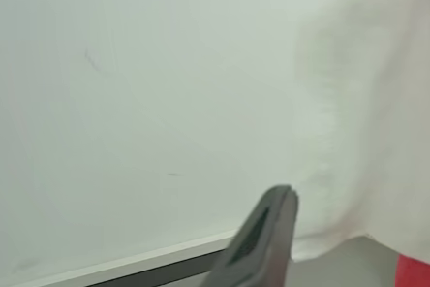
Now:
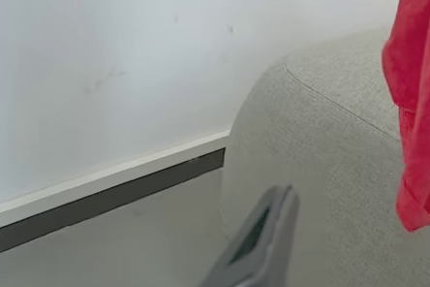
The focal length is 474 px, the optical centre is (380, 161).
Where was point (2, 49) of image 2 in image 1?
[294, 116]
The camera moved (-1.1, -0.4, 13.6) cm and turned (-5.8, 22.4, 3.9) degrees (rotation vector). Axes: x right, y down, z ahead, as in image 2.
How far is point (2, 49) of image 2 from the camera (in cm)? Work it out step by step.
In image 1: (294, 116)
Lens distortion: too large to triangulate
Estimated depth ~ 48.0 cm
